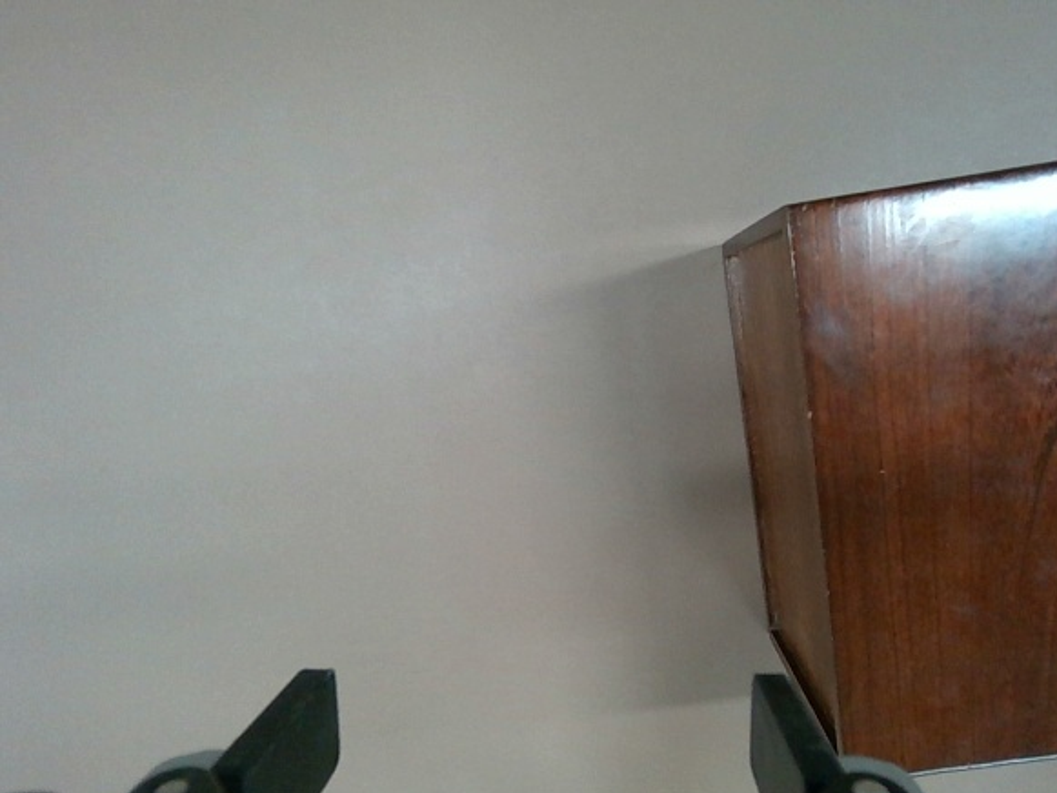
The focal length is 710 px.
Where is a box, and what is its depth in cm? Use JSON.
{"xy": [983, 455], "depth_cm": 39.1}
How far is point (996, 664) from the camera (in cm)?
41.3
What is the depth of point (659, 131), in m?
0.565
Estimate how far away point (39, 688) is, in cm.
65.9
